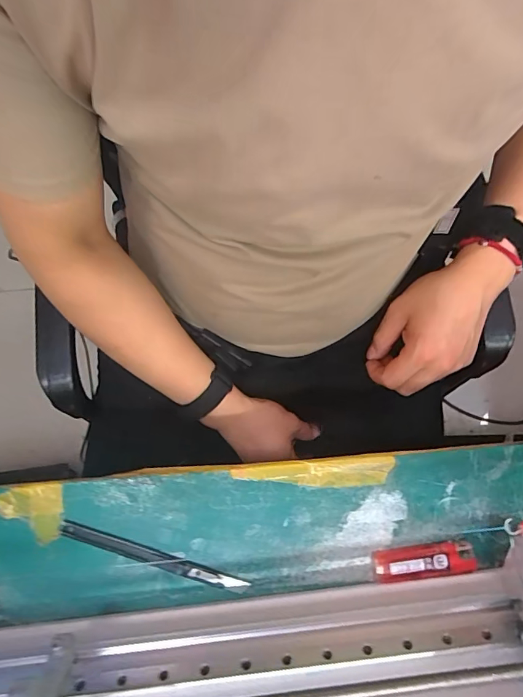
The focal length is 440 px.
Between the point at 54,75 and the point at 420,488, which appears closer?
the point at 54,75

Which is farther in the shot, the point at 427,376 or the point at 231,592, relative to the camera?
the point at 427,376

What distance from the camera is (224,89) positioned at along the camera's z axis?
0.214m

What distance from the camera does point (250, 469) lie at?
0.353 m

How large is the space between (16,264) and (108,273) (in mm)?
1108

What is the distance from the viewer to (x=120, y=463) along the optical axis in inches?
20.69

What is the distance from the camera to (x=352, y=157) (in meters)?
0.256

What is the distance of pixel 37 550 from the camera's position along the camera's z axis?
33.5cm

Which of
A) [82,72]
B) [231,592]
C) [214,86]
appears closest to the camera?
[214,86]

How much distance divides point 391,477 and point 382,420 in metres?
0.197

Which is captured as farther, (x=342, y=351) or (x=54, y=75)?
(x=342, y=351)

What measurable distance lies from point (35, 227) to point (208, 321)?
0.598ft

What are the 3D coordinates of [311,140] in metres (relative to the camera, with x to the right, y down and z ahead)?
(0.027, -0.113, 0.239)

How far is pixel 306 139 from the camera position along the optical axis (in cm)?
23.8

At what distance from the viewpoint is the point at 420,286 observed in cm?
43.1

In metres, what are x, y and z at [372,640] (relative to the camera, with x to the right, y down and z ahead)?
(0.070, 0.184, 0.273)

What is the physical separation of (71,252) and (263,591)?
1.024 ft

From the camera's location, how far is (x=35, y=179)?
0.964 ft

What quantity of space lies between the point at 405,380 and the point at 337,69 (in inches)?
11.75

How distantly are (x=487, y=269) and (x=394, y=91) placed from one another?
0.240m

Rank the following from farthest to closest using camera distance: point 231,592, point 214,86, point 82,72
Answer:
1. point 231,592
2. point 82,72
3. point 214,86

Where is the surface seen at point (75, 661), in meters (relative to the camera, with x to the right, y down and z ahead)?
(-0.121, 0.203, 0.279)

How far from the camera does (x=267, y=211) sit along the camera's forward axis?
0.299 metres
